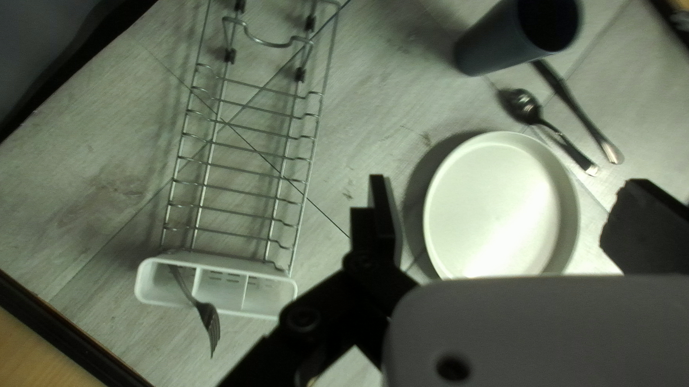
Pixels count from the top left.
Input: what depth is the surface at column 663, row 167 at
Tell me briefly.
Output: Depth: 64.4 centimeters.
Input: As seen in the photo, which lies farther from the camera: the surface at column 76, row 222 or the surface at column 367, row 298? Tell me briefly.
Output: The farther one is the surface at column 76, row 222.
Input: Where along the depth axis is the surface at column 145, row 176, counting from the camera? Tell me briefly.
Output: The surface at column 145, row 176 sits about 46.6 centimeters away.
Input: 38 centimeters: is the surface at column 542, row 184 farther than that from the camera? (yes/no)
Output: yes
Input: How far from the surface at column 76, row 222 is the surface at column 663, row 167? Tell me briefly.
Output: They're about 87.1 centimeters apart.
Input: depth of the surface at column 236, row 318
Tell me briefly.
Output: 49.5 centimeters.
